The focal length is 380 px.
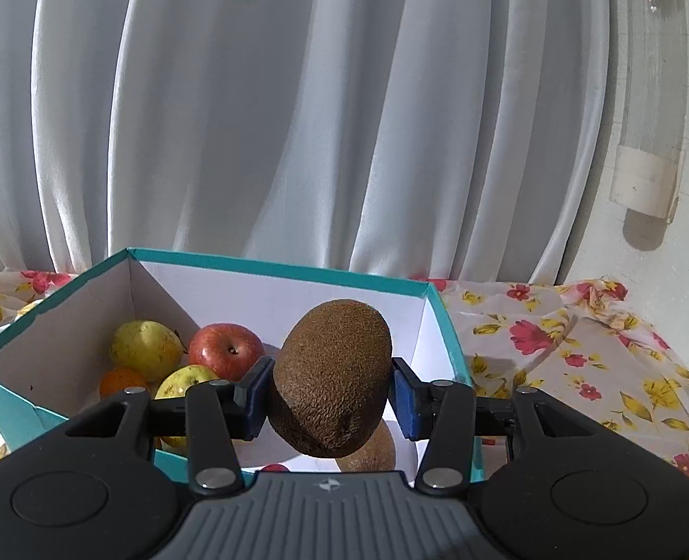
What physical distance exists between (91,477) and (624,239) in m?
0.657

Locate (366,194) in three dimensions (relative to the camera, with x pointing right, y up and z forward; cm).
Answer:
(2.9, 11.4, 50.8)

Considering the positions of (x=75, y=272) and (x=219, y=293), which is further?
(x=75, y=272)

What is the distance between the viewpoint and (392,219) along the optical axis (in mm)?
519

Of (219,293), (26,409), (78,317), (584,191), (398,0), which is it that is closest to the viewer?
(26,409)

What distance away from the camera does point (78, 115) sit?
365 mm

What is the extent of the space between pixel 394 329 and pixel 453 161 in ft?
0.894

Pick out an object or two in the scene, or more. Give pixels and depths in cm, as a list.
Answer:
- teal box (51,339): 22.6 cm
- brown kiwi (331,378): 11.3 cm
- red apple (227,349): 29.7 cm

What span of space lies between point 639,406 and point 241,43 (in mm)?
633

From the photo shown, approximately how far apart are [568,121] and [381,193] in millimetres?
340

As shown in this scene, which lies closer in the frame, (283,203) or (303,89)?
(303,89)

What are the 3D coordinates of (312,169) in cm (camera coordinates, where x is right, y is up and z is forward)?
(-4.0, 14.2, 47.9)

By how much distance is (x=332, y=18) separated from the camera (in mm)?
389

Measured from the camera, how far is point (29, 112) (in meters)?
0.369

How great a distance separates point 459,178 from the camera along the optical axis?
0.497 meters

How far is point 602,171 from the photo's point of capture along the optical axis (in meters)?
0.517

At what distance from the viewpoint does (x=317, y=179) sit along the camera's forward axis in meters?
0.486

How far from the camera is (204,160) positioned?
0.440 meters
